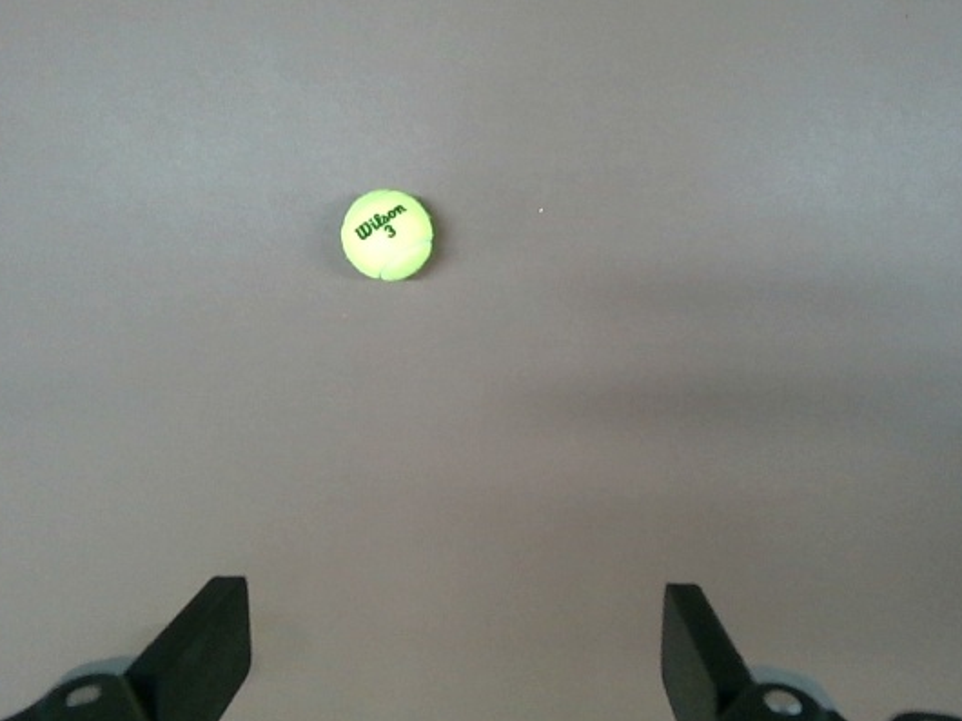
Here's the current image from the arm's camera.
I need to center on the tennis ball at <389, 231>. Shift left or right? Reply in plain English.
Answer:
Measured against the claw, the tennis ball at <389, 231> lies left.
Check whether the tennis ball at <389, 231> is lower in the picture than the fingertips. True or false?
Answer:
False.
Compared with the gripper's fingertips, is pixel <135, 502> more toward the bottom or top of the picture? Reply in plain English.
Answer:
Pixel <135, 502> is closer to the top edge than the gripper's fingertips.
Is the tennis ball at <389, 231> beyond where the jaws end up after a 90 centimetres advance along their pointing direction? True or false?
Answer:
False
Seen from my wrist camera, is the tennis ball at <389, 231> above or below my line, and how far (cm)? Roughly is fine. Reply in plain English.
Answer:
In the eye-in-hand camera, the up/down gap between the gripper's aim and the tennis ball at <389, 231> is 12 centimetres up.
